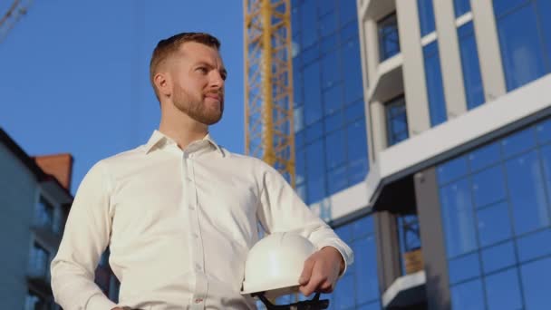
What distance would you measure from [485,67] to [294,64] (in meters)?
17.0

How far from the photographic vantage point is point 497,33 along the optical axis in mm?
29500

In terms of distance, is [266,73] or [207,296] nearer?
[207,296]

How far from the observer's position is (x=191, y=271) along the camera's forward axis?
3.45 metres

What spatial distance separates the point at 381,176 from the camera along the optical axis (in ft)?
110

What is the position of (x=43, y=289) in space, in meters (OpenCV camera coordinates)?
(-11.67, 6.76, 43.44)

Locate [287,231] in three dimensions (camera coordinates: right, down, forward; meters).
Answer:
(0.05, 0.34, 3.79)

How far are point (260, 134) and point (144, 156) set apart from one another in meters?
48.6

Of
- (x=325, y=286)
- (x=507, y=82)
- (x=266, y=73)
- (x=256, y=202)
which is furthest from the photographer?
(x=266, y=73)

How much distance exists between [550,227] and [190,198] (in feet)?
79.4

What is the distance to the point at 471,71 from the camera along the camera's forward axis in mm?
30250

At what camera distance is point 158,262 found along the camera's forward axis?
11.6ft

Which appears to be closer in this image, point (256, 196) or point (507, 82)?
point (256, 196)

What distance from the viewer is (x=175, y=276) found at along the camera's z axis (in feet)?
11.4

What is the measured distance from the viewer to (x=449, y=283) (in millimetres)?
29531

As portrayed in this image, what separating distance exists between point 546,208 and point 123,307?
24982 millimetres

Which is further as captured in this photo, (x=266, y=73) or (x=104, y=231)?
(x=266, y=73)

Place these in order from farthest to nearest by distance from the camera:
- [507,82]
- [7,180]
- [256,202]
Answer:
[7,180] > [507,82] > [256,202]

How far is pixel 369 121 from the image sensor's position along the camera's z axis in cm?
3753

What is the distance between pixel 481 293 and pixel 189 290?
25787 millimetres

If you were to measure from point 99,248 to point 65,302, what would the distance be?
1.22 feet

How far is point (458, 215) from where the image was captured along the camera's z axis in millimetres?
30125

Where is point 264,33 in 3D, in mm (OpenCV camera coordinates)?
(-693, -7457, 52938)
